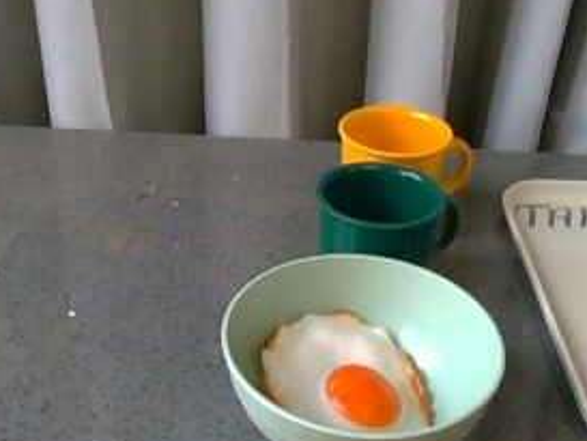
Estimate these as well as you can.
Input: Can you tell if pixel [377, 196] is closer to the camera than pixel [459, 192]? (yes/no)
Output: Yes
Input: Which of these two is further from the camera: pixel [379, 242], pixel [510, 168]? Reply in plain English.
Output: Pixel [510, 168], it's more distant.
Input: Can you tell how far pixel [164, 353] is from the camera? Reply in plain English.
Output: Maybe 46.0 cm.
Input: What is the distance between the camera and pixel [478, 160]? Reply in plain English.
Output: I'd estimate 68.4 cm.
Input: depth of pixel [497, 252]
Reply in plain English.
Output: Around 56.6 cm.
